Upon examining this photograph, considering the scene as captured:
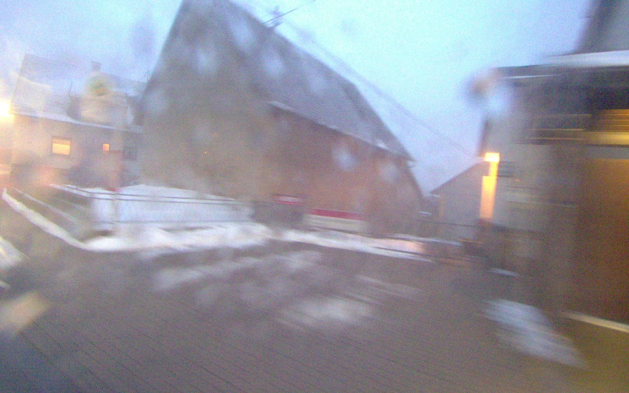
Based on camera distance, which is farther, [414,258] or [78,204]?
[414,258]

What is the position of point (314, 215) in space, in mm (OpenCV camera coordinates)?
(-58, 297, 9484)

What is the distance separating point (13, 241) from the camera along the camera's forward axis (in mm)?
6032

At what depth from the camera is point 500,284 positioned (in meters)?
6.38

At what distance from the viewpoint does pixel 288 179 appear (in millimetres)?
11875

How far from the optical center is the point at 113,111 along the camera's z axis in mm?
6057

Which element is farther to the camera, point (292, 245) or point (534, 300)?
point (292, 245)

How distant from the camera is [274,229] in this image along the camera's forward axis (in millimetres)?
9867

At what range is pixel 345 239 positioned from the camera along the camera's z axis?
29.8 feet

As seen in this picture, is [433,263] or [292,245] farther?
[292,245]

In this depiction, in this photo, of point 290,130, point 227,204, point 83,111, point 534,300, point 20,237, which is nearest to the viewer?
point 534,300

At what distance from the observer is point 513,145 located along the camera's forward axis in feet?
25.4

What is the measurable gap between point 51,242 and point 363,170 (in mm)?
7183

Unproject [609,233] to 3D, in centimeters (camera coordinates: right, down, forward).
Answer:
(402, 37, 442)

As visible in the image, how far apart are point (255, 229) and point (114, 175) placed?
12.5ft

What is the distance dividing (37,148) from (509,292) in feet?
93.6

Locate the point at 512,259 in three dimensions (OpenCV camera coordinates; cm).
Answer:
(465, 123, 763)

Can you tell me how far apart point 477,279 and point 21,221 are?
10891mm

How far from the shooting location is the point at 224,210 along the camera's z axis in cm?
1032

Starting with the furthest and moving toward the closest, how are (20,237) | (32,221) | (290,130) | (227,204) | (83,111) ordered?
(290,130), (227,204), (32,221), (20,237), (83,111)

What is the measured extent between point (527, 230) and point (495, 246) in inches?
30.5

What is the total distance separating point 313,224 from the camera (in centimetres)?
950

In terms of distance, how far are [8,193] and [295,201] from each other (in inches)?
500
